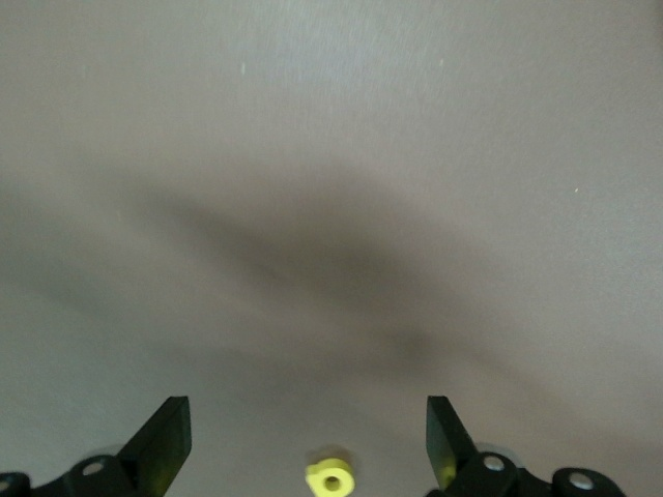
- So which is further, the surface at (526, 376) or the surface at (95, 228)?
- The more distant is the surface at (526, 376).
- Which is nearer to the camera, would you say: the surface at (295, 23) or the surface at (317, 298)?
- The surface at (295, 23) is nearer.
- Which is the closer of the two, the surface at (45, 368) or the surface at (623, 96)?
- the surface at (623, 96)
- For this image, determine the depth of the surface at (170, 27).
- 6.6 inches from the camera.
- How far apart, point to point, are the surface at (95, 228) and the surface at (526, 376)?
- Around 9.5 inches.
